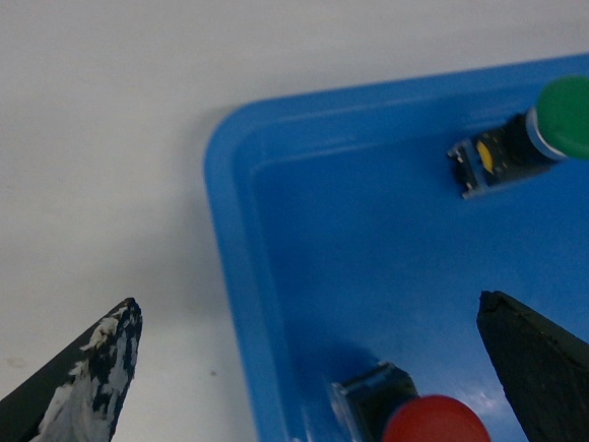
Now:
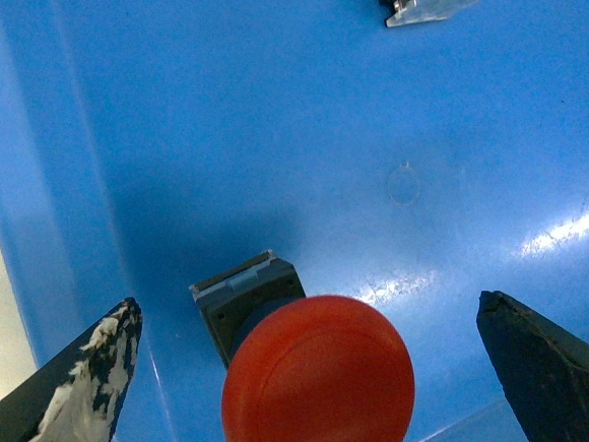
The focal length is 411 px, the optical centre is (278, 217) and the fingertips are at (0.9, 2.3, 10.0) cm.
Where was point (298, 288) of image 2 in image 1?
[413, 389]
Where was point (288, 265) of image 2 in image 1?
[405, 373]
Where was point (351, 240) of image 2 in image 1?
[447, 354]
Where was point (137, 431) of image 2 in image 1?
out of view
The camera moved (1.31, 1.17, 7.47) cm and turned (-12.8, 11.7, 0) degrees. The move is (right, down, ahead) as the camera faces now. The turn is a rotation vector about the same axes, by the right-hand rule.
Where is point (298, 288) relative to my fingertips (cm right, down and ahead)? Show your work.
In image 1: (413, 389)
Lens distortion: small
Corrected for the turn = (413, 389) rotated by (12.8, -11.7, 0) degrees = (319, 284)
Parallax in x = 319 - 298 = 21 px
Pixels from centre = 319 - 278 = 41 px
Depth = (focal length * move right - pixels from centre * move ahead) / parallax = (411 * 1.31 - 41 * 7.47) / 21 = (538.41 - 306.27) / 21 = 232.14 / 21 = 11.1 cm
Right of the camera = (x - centre x) * depth / focal length = (298 - 278) * 11.1 / 411 = 0.5 cm
Down from the camera = (y - centre y) * depth / focal length = (288 - 217) * 11.1 / 411 = 1.9 cm
Offset = (right, down, depth) - fingertips = (0.5, 1.9, 11.1) - (0.9, 2.3, 10.0) = (-0.4, -0.4, 1.1) cm
Between the fingers? maybe
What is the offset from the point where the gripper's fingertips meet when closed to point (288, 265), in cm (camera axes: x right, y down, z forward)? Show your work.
In image 1: (405, 373)
Lens distortion: small
Corrected for the turn = (405, 373) rotated by (12.8, -11.7, 0) degrees = (313, 270)
Parallax in x = 313 - 288 = 25 px
Pixels from centre = 313 - 278 = 35 px
Depth = (focal length * move right - pixels from centre * move ahead) / parallax = (411 * 1.31 - 35 * 7.47) / 25 = (538.41 - 261.45) / 25 = 276.96 / 25 = 11.1 cm
Right of the camera = (x - centre x) * depth / focal length = (288 - 278) * 11.1 / 411 = 0.3 cm
Down from the camera = (y - centre y) * depth / focal length = (265 - 217) * 11.1 / 411 = 1.3 cm
Offset = (right, down, depth) - fingertips = (0.3, 1.3, 11.1) - (0.9, 2.3, 10.0) = (-0.6, -1.0, 1.1) cm
Between the fingers? maybe
